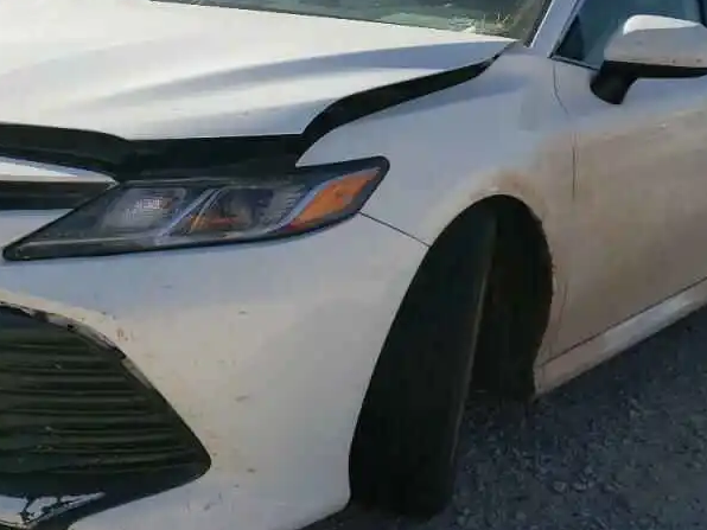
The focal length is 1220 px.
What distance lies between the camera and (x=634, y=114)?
10.7ft

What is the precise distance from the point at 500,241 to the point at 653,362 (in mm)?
1471

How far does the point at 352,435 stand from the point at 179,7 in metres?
1.46

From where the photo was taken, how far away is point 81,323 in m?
2.16

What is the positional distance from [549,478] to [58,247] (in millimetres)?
1583

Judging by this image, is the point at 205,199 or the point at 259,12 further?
the point at 259,12

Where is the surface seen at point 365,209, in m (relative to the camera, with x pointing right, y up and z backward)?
(0.02, 0.11, -2.36)

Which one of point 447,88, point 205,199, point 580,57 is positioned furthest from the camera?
point 580,57

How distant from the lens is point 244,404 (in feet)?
7.43

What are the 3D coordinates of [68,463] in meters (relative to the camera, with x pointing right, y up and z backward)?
(-0.53, -0.36, -2.26)

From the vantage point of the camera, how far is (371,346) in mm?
2399

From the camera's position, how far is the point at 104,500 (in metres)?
2.24

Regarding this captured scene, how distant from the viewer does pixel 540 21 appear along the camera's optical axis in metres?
3.08

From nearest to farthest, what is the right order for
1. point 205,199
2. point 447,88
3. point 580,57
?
point 205,199
point 447,88
point 580,57

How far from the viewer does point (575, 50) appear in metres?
3.15

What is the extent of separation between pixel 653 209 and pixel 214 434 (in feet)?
5.44

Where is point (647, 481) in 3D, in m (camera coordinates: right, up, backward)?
(0.75, -0.56, -3.30)

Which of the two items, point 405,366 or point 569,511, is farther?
point 569,511

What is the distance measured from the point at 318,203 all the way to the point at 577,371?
128 centimetres

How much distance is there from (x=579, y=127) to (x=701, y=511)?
39.4 inches

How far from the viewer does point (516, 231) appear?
2.95 m

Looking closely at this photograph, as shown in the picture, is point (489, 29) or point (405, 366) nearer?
point (405, 366)

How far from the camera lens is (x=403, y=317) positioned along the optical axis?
98.4 inches
